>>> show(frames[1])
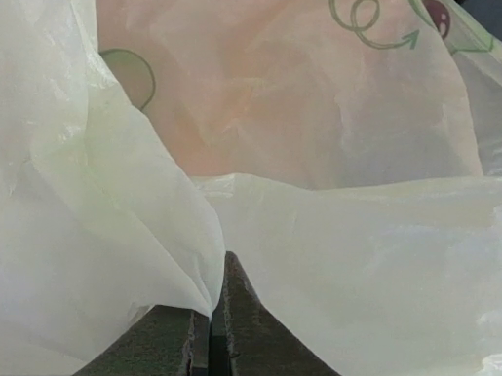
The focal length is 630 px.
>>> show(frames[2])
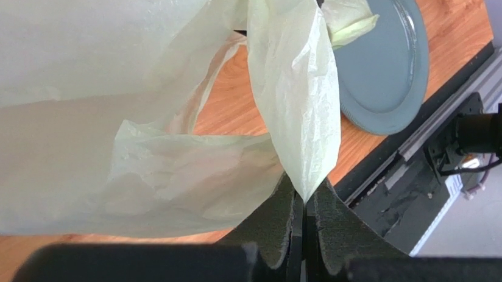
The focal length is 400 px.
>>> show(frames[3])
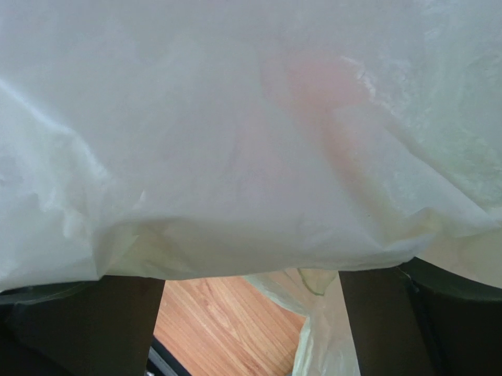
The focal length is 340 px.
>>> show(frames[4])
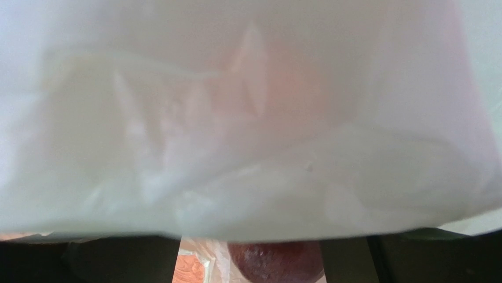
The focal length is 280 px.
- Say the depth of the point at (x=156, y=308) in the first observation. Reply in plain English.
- Maybe 10.7 cm.
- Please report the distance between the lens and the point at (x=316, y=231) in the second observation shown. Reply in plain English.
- 8.6 cm from the camera.
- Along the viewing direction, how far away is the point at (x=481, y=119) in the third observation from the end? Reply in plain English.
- The depth is 55.2 cm.
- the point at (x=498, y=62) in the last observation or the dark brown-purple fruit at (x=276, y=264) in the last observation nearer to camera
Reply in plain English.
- The dark brown-purple fruit at (x=276, y=264) in the last observation is closest.
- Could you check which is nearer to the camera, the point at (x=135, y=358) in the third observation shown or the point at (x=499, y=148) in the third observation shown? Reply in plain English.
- The point at (x=135, y=358) in the third observation shown is the nearer one.
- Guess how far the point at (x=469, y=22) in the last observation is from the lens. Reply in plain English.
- Roughly 18.0 cm.
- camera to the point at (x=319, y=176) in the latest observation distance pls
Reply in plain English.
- Roughly 19.6 cm from the viewpoint.
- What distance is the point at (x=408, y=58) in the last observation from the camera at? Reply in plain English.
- Approximately 18.6 cm.
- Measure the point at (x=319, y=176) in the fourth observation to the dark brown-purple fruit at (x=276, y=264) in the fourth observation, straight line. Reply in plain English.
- Straight line: 7.5 cm.
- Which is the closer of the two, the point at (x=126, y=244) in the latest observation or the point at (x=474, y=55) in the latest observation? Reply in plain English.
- The point at (x=126, y=244) in the latest observation, I think.
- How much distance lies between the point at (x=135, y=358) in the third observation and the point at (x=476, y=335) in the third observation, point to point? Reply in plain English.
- About 9.4 cm.
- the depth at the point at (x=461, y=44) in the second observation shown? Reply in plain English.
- 62.7 cm or so.
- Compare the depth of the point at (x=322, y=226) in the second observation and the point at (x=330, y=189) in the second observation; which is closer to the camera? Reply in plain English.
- The point at (x=322, y=226) in the second observation is closer to the camera.
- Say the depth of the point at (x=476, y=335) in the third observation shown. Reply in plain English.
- Close to 5.4 cm.
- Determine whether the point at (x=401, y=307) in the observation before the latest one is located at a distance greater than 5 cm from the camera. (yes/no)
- yes
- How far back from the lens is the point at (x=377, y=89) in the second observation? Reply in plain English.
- Close to 47.6 cm.
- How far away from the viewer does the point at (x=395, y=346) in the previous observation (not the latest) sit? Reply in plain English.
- Its depth is about 8.5 cm.
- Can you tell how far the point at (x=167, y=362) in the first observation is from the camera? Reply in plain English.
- 8.3 cm.
